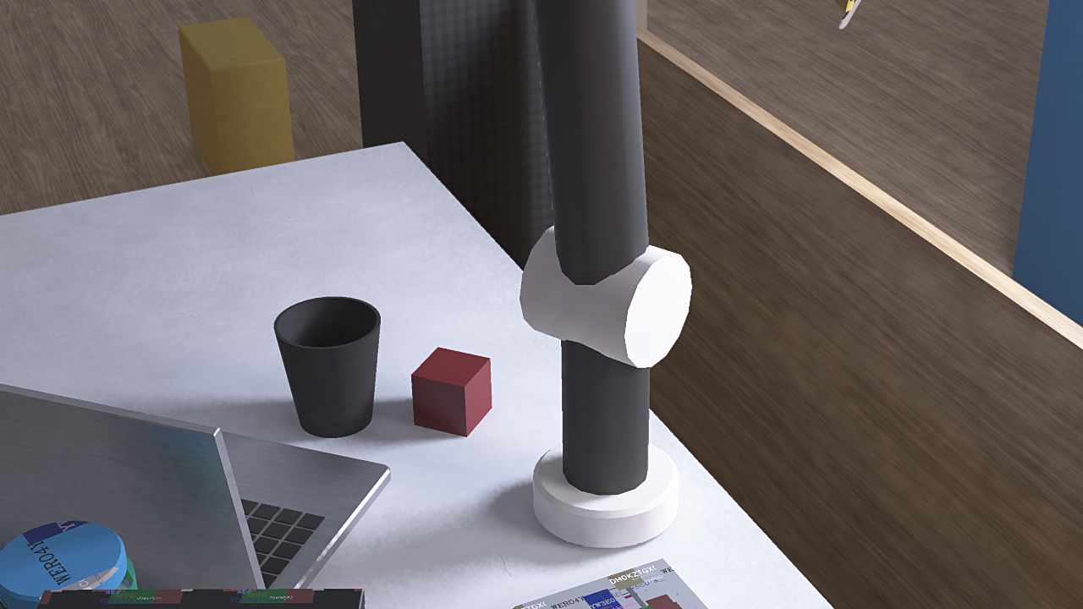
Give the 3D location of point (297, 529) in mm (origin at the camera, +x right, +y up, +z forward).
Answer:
(-183, -169, 1263)

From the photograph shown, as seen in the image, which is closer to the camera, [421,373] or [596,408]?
[596,408]

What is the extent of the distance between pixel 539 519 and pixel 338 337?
0.260 meters

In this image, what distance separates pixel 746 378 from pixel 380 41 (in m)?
0.726

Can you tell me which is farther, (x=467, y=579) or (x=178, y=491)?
(x=467, y=579)

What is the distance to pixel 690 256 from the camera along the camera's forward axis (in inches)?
69.47

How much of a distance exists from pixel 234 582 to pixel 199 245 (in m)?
0.626

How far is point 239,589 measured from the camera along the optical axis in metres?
0.886

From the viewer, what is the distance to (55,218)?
5.802ft

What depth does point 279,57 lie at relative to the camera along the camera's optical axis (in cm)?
317.3

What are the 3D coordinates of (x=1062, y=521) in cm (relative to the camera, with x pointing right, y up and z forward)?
(39.1, -16.3, 126.4)

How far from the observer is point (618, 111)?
109.8 cm

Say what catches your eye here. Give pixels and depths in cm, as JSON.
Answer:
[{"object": "cup", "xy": [334, 371], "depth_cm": 135.3}]

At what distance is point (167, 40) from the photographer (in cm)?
400.2

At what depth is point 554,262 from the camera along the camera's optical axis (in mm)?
1188

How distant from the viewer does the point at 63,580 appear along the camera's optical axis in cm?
102.5

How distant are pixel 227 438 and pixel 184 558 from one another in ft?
0.759

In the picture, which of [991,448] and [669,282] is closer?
[669,282]
